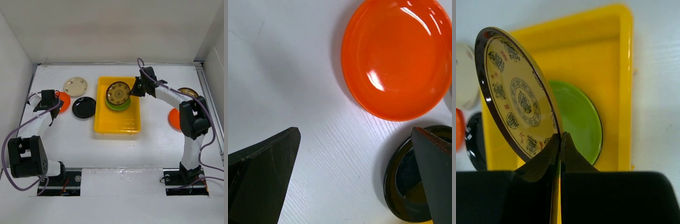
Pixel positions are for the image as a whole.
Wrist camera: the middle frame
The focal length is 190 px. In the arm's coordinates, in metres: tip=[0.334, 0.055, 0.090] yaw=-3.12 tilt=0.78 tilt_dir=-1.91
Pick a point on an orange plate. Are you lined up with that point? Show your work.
Orange plate: at (399, 55)
Where the gripper would land, going straight down: (335, 113)
Gap right in the image ≈ 0.079 m
Gap up in the image ≈ 0.067 m
Image right, in the arm's axes = (cos(yaw), sin(yaw)) = (cos(-3.12), sin(-3.12)) = (-1.000, -0.022)
Image up, in the arm's axes = (-sin(yaw), cos(yaw)) = (0.022, -1.000)
Move = gap right × image right + gap up × image up = 0.079 × (-1.000, -0.022) + 0.067 × (0.022, -1.000) = (-0.078, -0.069) m
New position = tip + move = (0.334, 0.055) + (-0.078, -0.069) = (0.256, -0.014) m
Distance to move = √((-0.078)² + (-0.069)²) = 0.104 m
Lined up (within 0.02 m)? 0.104 ≥ 0.02, so no
